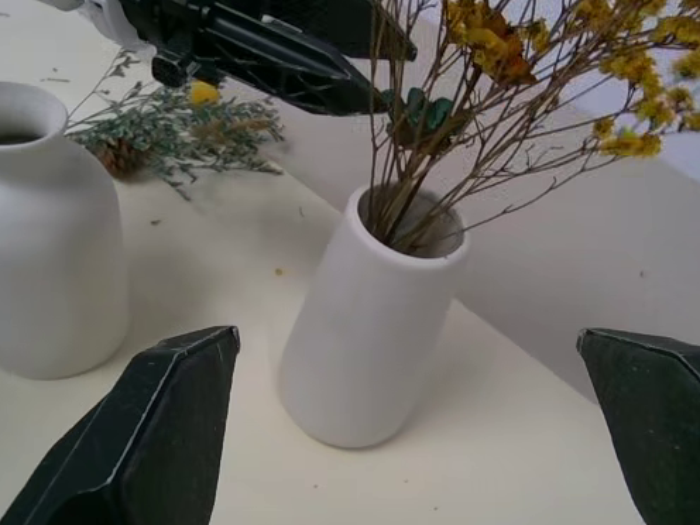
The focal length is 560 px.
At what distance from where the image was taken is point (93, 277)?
0.272 m

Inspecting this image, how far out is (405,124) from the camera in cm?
23.0

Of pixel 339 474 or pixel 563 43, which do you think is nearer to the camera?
pixel 563 43

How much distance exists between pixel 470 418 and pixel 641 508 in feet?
0.908

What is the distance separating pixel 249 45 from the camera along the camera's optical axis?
217 millimetres

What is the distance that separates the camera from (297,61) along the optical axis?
214 millimetres

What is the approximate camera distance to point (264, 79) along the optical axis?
227mm

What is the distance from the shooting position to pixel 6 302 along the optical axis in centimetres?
25.7

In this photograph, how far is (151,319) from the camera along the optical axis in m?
0.343

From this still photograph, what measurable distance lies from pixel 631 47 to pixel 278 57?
122mm

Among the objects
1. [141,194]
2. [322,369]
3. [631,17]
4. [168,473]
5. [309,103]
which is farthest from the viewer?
[141,194]

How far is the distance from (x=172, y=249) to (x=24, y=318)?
13.0cm

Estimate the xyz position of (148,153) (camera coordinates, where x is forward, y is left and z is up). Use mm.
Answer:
(424, 149, 81)

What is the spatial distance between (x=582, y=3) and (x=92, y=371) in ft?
0.956

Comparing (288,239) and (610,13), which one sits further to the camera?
(288,239)

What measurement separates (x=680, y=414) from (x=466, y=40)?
147mm

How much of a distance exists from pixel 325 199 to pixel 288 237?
0.193ft

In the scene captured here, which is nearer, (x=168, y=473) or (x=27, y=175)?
(x=168, y=473)

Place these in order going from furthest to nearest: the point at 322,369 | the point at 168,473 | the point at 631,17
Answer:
the point at 322,369, the point at 631,17, the point at 168,473

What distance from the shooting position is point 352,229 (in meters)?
0.238

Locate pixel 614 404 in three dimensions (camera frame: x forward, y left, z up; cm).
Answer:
(8.9, -4.3, -2.3)

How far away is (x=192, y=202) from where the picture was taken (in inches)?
16.65

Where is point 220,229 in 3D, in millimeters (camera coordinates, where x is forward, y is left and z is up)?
(412, 93, 24)
